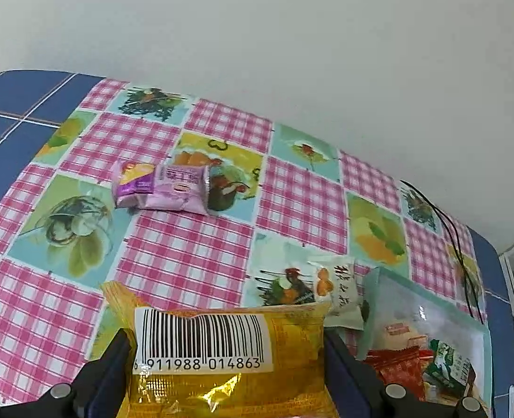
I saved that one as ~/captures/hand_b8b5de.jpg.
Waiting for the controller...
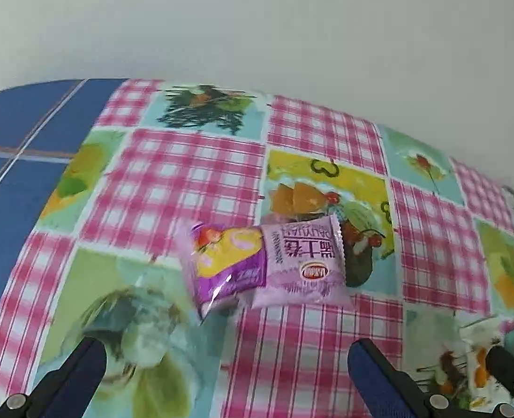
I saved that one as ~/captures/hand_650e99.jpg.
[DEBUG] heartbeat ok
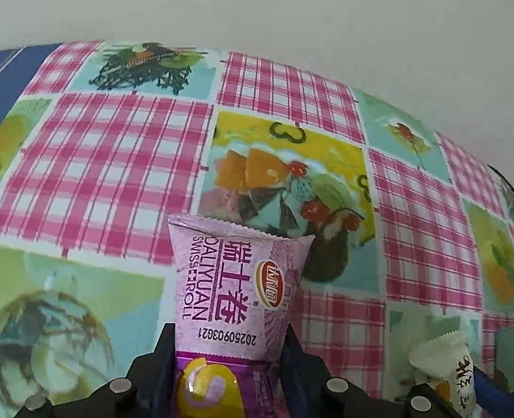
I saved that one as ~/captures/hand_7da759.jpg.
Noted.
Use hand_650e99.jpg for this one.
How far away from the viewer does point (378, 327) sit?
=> 6.9 inches
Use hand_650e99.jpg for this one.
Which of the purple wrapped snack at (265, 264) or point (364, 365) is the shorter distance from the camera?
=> point (364, 365)
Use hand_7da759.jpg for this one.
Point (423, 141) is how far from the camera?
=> 10.4 inches
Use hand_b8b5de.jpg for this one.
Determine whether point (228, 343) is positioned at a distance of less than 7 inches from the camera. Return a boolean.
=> true
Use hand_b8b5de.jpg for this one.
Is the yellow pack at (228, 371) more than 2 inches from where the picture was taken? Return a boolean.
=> true
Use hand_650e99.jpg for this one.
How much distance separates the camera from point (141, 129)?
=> 9.8 inches
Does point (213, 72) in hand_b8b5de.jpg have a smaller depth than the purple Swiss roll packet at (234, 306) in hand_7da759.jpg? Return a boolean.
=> false
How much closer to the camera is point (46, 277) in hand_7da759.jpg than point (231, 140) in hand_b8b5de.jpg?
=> 11.0 inches
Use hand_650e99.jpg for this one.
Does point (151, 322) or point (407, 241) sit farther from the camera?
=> point (407, 241)
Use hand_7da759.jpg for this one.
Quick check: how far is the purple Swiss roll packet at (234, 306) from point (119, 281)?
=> 2.6 inches
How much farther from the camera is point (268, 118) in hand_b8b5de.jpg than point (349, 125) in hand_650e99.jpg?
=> 6.3 inches
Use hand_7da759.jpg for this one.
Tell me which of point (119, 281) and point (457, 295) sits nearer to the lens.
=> point (119, 281)
